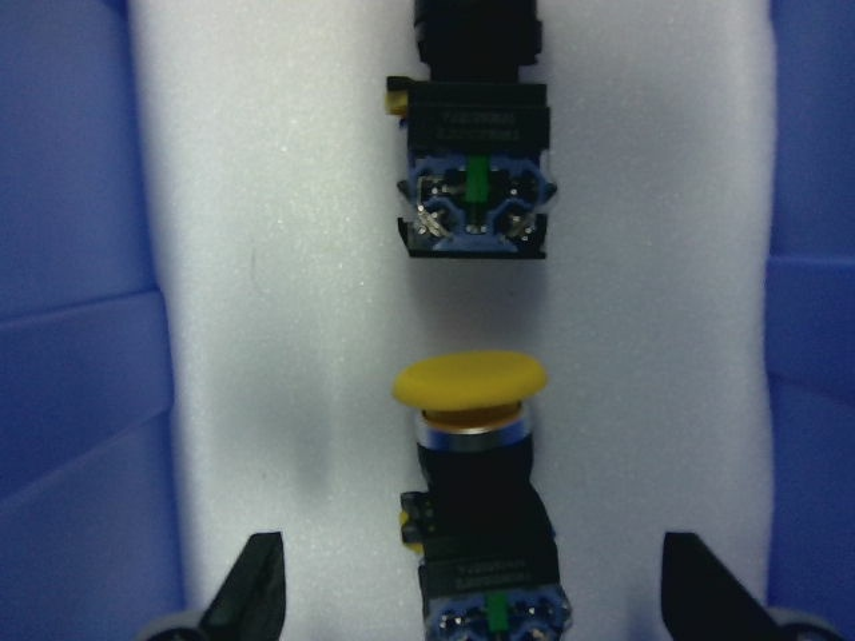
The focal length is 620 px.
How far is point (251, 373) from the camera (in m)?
0.175
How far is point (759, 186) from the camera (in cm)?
17.2
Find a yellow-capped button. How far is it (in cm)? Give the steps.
Pixel: (461, 381)
Edges: (392, 389), (545, 372)
Apparent size = √((545 − 392)² + (389 − 372)²) = 154 px
Actual size ≈ 4.2 cm
Distance = focal length × actual size / apparent size = 620 × 4.2 / 154 = 16.9 cm
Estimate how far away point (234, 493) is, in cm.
17.9
